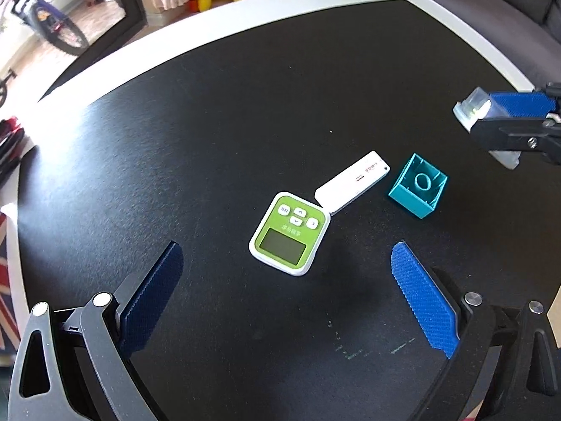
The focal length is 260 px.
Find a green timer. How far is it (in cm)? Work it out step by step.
Location: (287, 232)
Endpoints: (274, 267), (304, 199)
Size in pixels = sqrt((304 - 274)^2 + (267 - 199)^2) = 74 px
Actual size: about 4.8 cm
Depth = focal length * actual size / size in pixels = 260 * 4.8 / 74 = 16.9 cm
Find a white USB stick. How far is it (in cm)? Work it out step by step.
Location: (353, 181)
Endpoints: (343, 170), (361, 194)
Size in pixels = sqrt((361 - 343)^2 + (194 - 170)^2) = 30 px
Actual size: about 2.0 cm
Depth = focal length * actual size / size in pixels = 260 * 2.0 / 30 = 17.3 cm
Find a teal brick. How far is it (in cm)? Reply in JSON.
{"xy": [417, 189], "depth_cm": 15.9}
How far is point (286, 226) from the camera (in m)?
0.160
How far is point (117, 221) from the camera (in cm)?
16.6
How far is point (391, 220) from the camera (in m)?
0.170
